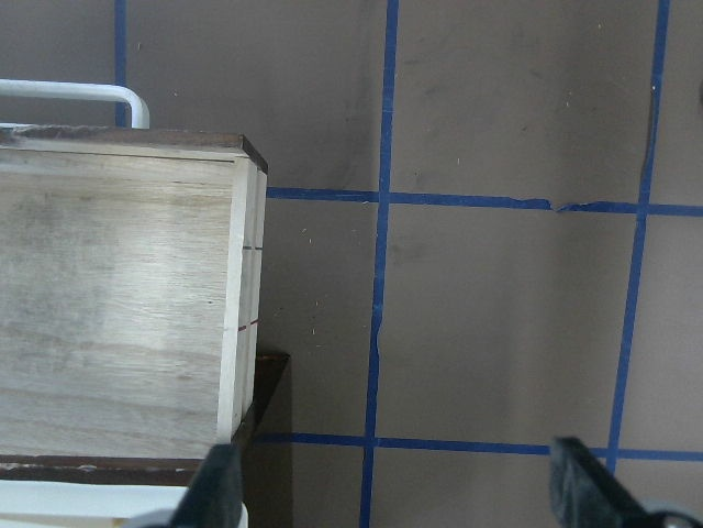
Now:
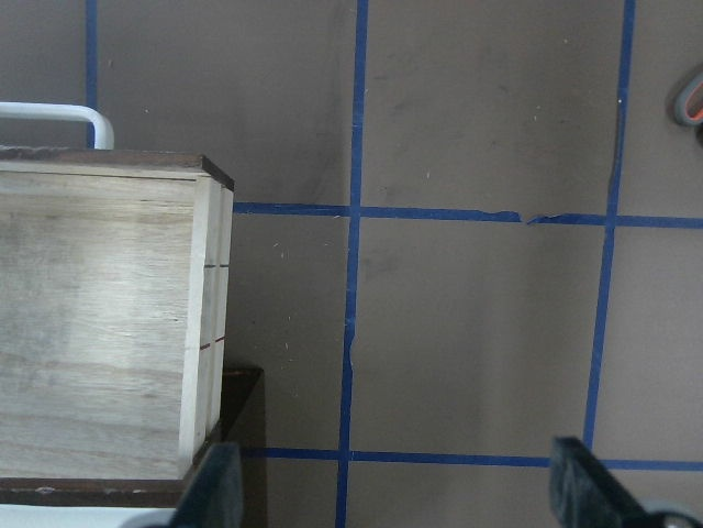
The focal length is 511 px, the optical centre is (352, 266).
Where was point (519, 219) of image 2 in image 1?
[549, 207]
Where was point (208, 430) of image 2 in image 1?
[243, 412]
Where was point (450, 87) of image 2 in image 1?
[482, 72]
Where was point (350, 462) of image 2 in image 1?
[376, 448]
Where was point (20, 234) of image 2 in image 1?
[55, 215]
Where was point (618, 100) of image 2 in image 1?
[652, 87]
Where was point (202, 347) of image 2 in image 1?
[240, 328]
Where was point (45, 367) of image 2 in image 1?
[80, 348]
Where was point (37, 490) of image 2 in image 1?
[80, 467]
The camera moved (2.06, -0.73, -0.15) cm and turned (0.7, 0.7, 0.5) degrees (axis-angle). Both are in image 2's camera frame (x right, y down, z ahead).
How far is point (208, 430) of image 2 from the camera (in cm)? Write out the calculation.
Match in image 1: (243, 412)
Lens distortion: small
Without the rotation = (243, 412) rotated by (-0.7, -0.7, -0.5) degrees = (237, 420)
Disparity in x = 237 - 208 = 29 px
Pixels from centre = 237 - 352 = -115 px
Depth = (focal length × move right - pixels from centre × move ahead) / disparity = (511 × 2.06 - (-115) × (-0.15)) / 29 = (1052.66 - 17.25) / 29 = 1035.41 / 29 = 35.7 cm
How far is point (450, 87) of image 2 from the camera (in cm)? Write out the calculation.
Match in image 1: (482, 72)
Lens distortion: small
Without the rotation = (482, 72) rotated by (-0.7, -0.7, -0.5) degrees = (473, 79)
Disparity in x = 473 - 450 = 23 px
Pixels from centre = 473 - 352 = 121 px
Depth = (focal length × move right - pixels from centre × move ahead) / disparity = (511 × 2.06 - 121 × (-0.15)) / 23 = (1052.66 - (-18.15)) / 23 = 1070.81 / 23 = 46.6 cm
